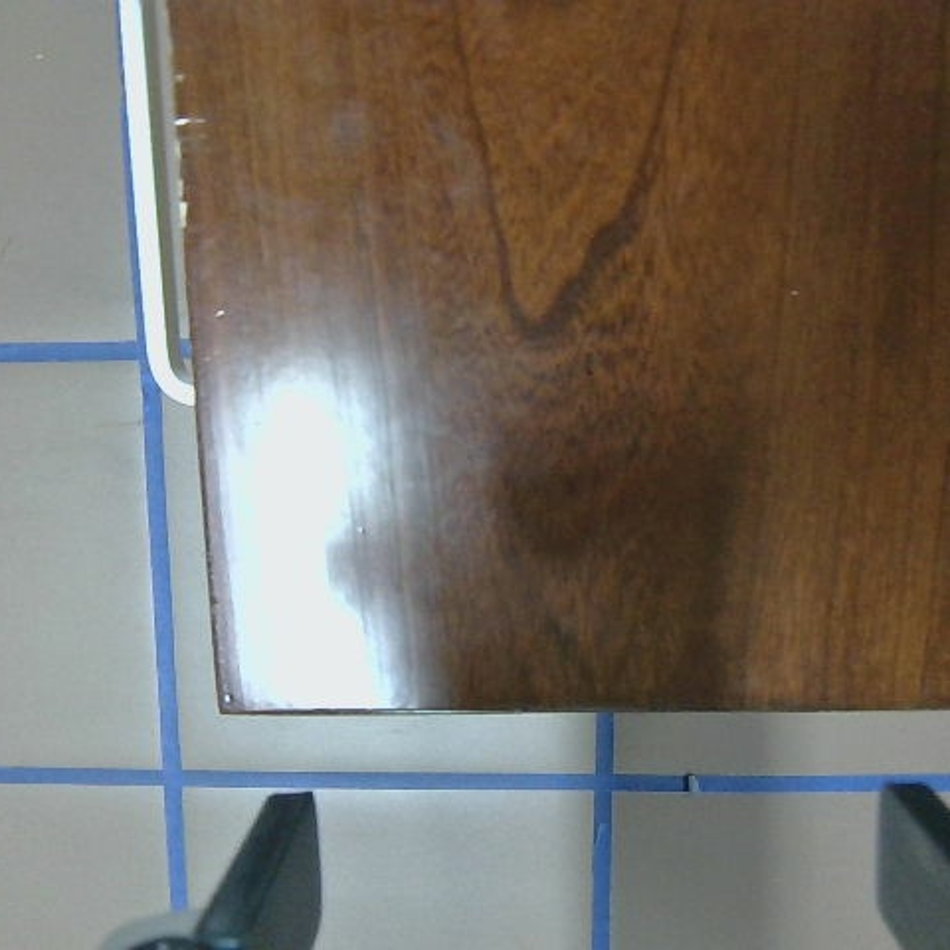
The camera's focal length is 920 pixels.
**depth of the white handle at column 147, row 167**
Depth: 313 millimetres.

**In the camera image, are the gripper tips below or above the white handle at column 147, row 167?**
The gripper tips appear below the white handle at column 147, row 167 in the camera image.

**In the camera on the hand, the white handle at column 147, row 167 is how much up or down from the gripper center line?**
Roughly 146 millimetres up.

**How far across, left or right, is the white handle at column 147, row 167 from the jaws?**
I'd say 141 millimetres left.

